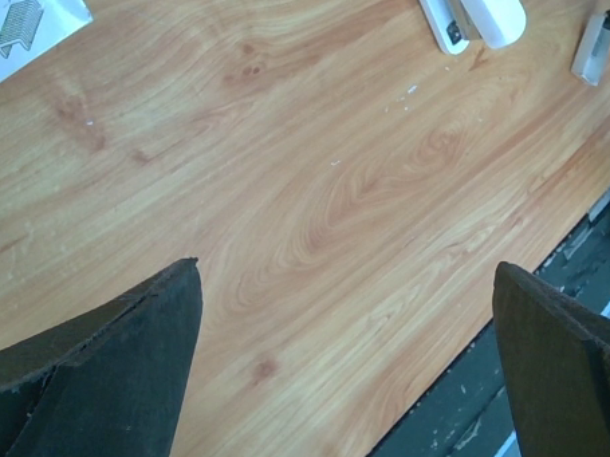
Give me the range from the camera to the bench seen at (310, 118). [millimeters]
~327 mm

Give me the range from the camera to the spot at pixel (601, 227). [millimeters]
~571 mm

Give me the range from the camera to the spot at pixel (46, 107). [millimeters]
~245 mm

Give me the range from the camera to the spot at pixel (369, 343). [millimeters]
~388 mm

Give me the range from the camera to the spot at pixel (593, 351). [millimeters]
~87 mm

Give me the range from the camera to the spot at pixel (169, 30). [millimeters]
~269 mm

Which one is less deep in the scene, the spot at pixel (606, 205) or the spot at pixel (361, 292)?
the spot at pixel (361, 292)

